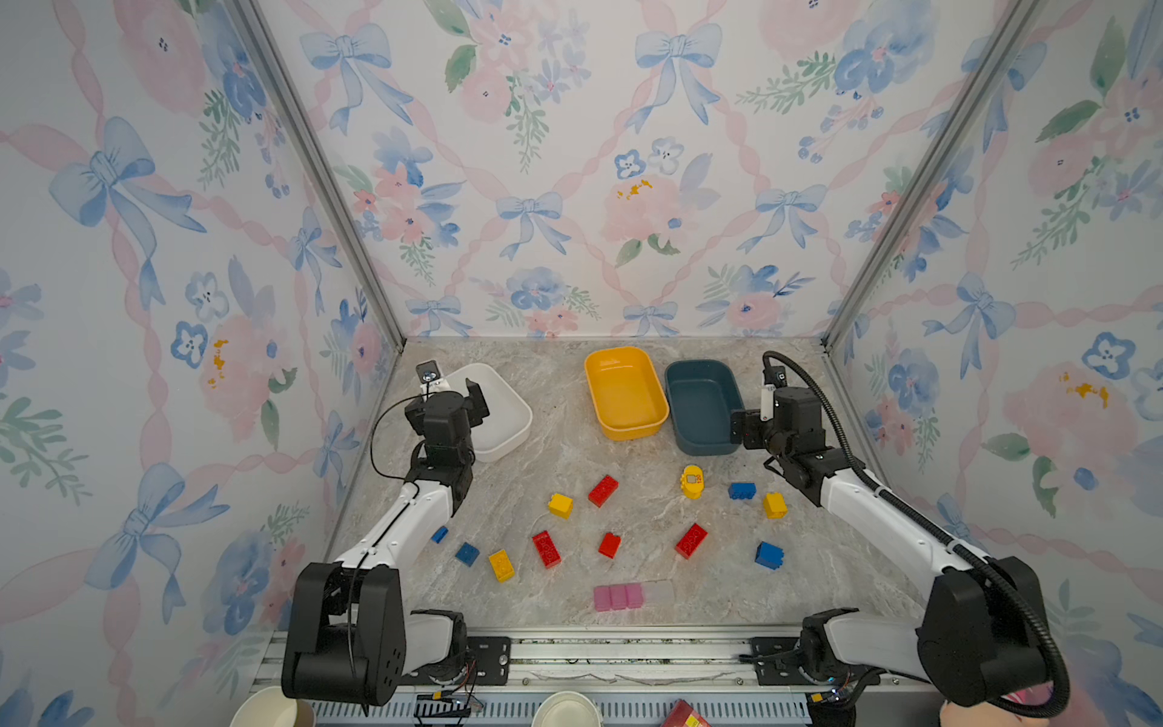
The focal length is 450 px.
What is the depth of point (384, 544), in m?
0.485
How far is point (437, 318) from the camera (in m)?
1.216
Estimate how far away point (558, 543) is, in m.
0.886
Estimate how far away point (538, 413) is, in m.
1.079
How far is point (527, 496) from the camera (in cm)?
95.0
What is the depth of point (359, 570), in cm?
44.3
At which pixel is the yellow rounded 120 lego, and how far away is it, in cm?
(693, 475), 94.5 cm
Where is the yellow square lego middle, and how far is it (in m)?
(559, 505), 0.909 m
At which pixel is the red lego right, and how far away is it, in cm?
(695, 533), 88.0 cm
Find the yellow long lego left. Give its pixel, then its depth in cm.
(500, 559), 84.8 cm
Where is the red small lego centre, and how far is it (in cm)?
(610, 543), 88.1 cm
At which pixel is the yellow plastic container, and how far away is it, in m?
(626, 389), 1.167 m
